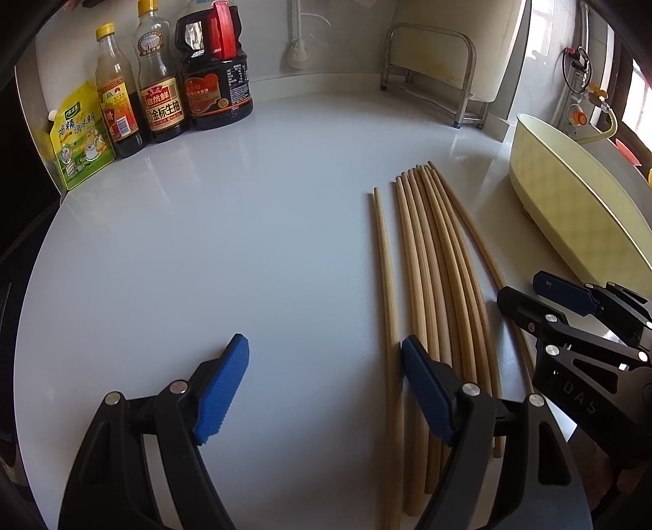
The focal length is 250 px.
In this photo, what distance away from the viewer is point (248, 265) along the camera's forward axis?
153 mm

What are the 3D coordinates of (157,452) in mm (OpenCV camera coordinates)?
(-89, 95, 83)

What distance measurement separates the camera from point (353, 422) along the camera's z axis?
10.2 cm

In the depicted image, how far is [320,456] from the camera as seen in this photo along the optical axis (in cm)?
9.3

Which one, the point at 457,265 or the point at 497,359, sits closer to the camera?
the point at 497,359

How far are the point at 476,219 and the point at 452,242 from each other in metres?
0.052

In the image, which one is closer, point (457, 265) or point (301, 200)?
point (457, 265)

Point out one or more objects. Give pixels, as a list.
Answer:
- cream tray (570, 204)
- metal rack (431, 69)
- yellow seasoning pouch (79, 134)

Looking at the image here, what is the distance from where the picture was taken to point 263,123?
0.957 ft

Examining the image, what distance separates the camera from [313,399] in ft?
0.357

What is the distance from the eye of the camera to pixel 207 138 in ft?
0.906

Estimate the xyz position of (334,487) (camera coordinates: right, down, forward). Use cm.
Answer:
(0.4, 9.8, 8.3)

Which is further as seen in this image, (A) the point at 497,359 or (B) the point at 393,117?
(B) the point at 393,117

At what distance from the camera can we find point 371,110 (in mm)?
327

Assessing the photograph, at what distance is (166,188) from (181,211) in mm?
56

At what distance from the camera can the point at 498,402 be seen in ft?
0.216

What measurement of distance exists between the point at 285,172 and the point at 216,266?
0.113m

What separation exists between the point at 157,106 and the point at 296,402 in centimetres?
40.1
